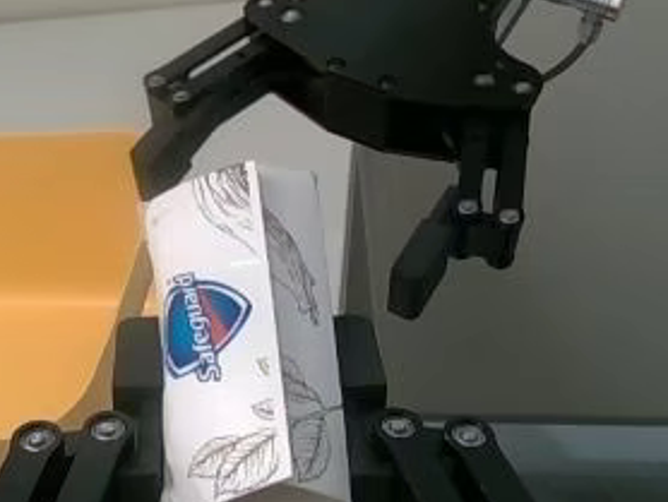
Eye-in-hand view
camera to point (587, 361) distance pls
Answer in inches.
49.4 inches

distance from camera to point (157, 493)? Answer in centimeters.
14.6 centimeters

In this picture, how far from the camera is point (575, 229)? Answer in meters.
1.095 meters

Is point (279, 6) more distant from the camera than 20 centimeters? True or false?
true

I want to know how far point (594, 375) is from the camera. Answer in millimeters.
1273 millimeters

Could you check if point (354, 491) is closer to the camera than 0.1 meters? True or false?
false

